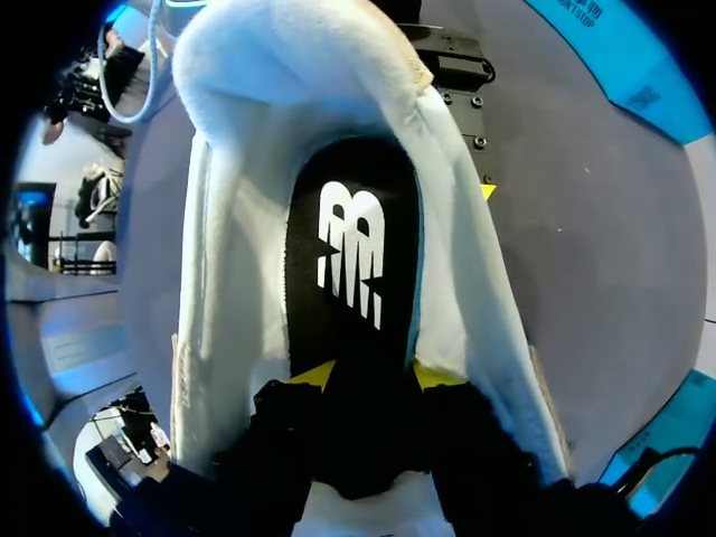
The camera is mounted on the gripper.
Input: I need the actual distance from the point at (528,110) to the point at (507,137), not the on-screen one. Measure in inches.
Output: 1.5 in.
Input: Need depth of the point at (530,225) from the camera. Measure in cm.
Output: 11.7 cm.
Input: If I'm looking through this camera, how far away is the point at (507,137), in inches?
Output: 4.5 in.
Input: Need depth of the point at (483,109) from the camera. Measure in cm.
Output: 11.5 cm.
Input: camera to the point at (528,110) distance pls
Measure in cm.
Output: 11.0 cm.
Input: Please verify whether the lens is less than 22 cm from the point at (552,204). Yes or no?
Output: Yes.
